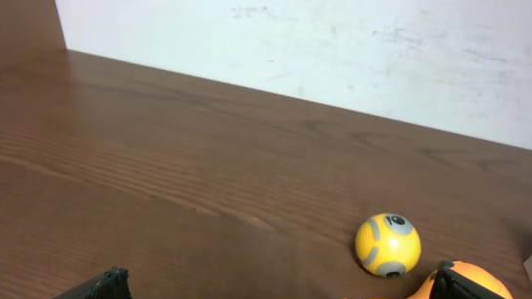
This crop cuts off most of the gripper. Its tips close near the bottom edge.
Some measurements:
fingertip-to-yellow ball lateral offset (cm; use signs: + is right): +9.7
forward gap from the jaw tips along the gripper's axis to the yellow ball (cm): 15.1
